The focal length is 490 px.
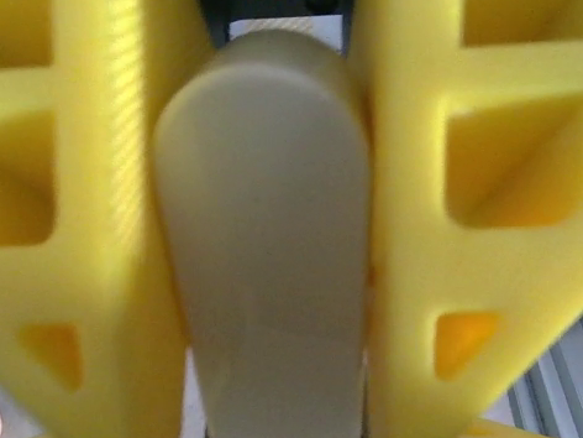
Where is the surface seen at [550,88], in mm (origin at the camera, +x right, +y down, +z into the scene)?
(19, -10, 37)

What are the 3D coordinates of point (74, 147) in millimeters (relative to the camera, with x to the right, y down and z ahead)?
(-16, -5, 37)

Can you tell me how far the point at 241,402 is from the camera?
64mm

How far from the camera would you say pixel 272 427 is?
0.07 meters

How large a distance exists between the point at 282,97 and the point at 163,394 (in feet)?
0.10

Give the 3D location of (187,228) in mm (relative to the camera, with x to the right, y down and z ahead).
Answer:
(-11, 1, 49)

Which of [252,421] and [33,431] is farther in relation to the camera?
[33,431]

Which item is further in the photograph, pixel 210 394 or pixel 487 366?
pixel 210 394

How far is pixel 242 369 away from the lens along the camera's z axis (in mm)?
60

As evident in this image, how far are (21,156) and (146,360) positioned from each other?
0.82 inches

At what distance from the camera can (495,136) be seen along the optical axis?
0.04 metres

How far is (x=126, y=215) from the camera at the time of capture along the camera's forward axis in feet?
0.13

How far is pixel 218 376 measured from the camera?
0.06 metres

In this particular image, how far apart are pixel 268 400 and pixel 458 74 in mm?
46

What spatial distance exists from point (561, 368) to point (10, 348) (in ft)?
1.14

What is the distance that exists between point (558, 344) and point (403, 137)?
345 mm

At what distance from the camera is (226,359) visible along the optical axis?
0.193 ft

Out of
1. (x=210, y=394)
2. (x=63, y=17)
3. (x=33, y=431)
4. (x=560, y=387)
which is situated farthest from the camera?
(x=560, y=387)

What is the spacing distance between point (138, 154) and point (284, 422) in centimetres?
4.2

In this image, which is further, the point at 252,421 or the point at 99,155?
the point at 252,421

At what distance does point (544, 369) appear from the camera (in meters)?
0.31

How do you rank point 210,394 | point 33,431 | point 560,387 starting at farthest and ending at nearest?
point 560,387 → point 33,431 → point 210,394

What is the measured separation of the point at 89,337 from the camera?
3.8cm
